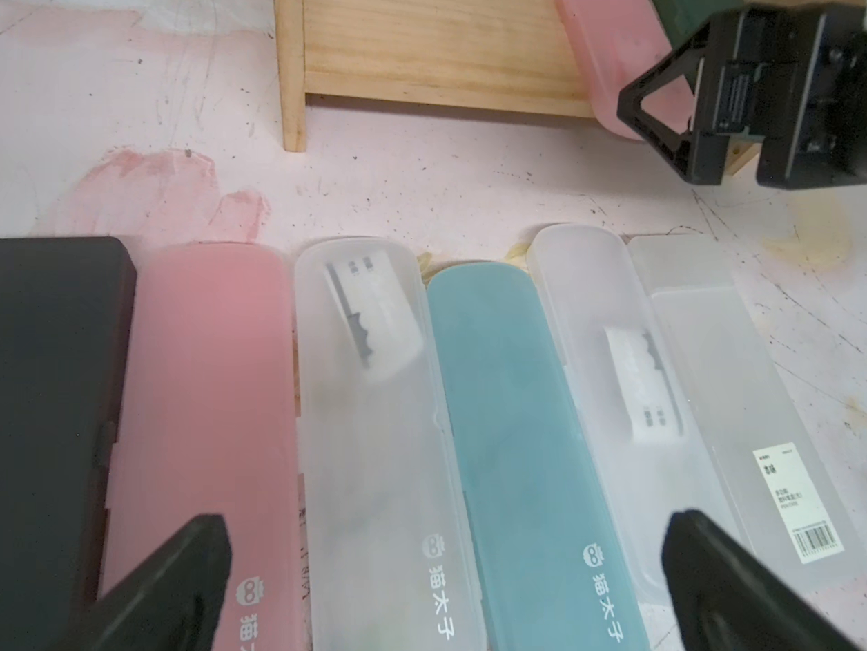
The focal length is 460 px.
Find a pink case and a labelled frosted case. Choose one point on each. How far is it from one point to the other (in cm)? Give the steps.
Pink case: pixel (204, 449), depth ~ 21.3 cm
Labelled frosted case: pixel (393, 578), depth ~ 20.8 cm
Offset in the image plane ~ 10.2 cm
Depth offset = 21.3 - 20.8 = 0.5 cm
Total distance = sqrt(offset in the image plane**2 + depth offset**2) = sqrt(10.2**2 + 0.5**2) = 10.2 cm
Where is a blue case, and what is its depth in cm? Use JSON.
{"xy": [568, 636], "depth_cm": 21.5}
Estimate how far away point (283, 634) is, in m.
0.188
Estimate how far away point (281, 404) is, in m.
0.231
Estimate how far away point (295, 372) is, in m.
0.245
